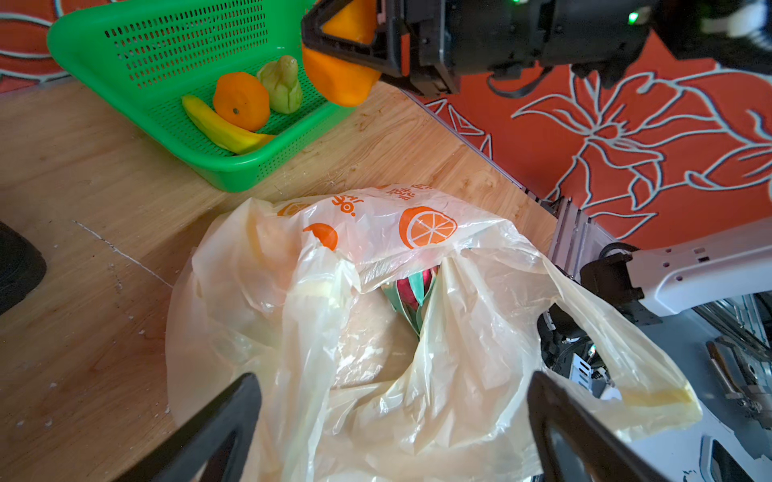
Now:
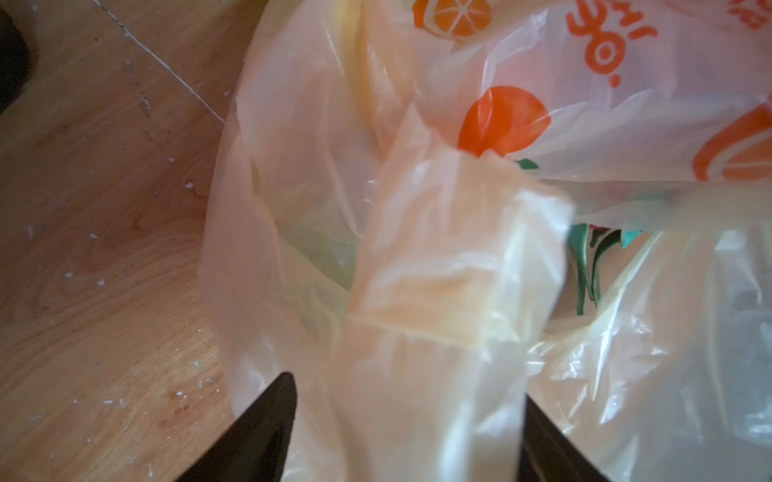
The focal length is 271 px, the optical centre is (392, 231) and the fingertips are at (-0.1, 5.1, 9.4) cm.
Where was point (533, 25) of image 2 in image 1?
[319, 204]
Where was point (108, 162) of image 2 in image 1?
[81, 328]
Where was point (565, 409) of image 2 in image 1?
[416, 416]
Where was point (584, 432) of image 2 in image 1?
[426, 425]
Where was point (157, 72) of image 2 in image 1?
[131, 267]
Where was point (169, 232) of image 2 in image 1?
[119, 369]
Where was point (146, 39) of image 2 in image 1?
[127, 251]
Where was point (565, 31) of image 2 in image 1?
[332, 204]
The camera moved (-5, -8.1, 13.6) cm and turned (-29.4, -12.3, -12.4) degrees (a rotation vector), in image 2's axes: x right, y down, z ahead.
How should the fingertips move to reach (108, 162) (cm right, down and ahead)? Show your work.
In image 1: (81, 328)
Lens distortion: small
With the camera's turn undone = (81, 328) rotated by (29.4, 12.3, 12.4) degrees = (190, 129)
Parallax in x = 190 - 108 = 82 px
Pixels from centre = 190 - 392 = -202 px
Depth = (focal length × move right - pixels from centre × move ahead) / parallax = (271 × (-5) - (-202) × 13.6) / 82 = (-1355 - (-2747.2)) / 82 = 1392.2 / 82 = 17.0 cm
Right of the camera ≈ -17.9 cm
Down from the camera ≈ -4.0 cm
From the fingertips = (right, down, depth) - fingertips = (-17.9, -4.0, 17.0) - (-0.1, 5.1, 9.4) = (-17.8, -9.1, 7.6) cm
If I closed now, would that point be between the fingertips? no
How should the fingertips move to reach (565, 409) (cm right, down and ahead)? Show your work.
In image 1: (416, 416)
Lens distortion: small
With the camera's turn undone = (416, 416) rotated by (29.4, 12.3, 12.4) degrees = (447, 264)
Parallax in y = 264 - 409 = -145 px
Pixels from centre = 264 - 231 = 33 px
Depth = (focal length × move down - pixels from centre × move ahead) / parallax = (271 × (-8.1) - 33 × 13.6) / (-145) = (-2195.1 - 448.8) / (-145) = -2643.9 / (-145) = 18.2 cm
Right of the camera ≈ 11.6 cm
Down from the camera ≈ 11.2 cm
From the fingertips = (right, down, depth) - fingertips = (11.6, 11.2, 18.2) - (-0.1, 5.1, 9.4) = (11.7, 6.1, 8.8) cm
If I closed now, would that point be between the fingertips? no
